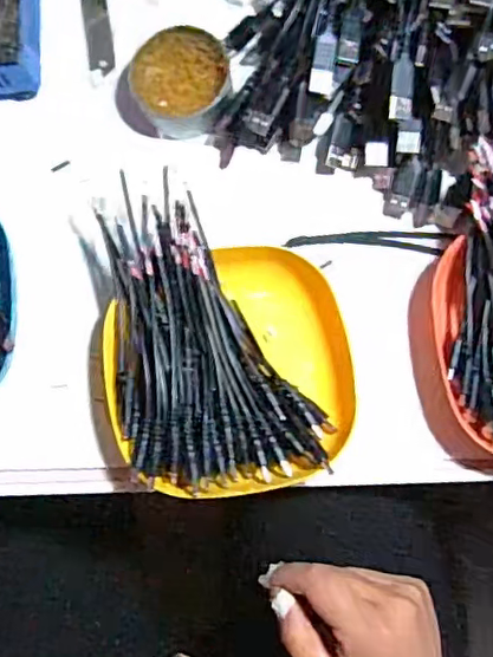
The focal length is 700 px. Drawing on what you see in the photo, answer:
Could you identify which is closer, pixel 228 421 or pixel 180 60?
pixel 228 421

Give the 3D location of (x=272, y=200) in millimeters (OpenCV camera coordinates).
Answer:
(17, -82, 451)

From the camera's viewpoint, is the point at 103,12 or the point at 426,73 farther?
the point at 103,12

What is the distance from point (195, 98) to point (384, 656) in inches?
13.82

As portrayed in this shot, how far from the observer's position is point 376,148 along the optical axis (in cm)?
42.7

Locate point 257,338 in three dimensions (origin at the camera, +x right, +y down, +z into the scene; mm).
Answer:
(6, 6, 425)

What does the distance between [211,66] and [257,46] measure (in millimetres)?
33

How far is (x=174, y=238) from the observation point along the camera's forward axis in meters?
0.401

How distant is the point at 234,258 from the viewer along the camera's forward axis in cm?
42.1

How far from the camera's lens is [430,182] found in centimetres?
42.1

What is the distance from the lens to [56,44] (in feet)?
1.572

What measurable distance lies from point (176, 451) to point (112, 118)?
0.232 meters

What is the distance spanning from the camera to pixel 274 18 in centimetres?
44.5

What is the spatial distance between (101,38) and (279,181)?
15.9 cm

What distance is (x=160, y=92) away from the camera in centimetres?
45.5

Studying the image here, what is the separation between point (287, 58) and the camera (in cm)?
43.1

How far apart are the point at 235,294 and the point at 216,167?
0.091 meters

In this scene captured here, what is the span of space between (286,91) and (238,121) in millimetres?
35

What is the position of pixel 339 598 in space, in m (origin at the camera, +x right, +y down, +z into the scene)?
(0.052, 0.149, 0.381)

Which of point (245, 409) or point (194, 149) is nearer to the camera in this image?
point (245, 409)

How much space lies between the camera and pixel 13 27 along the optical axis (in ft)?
1.449
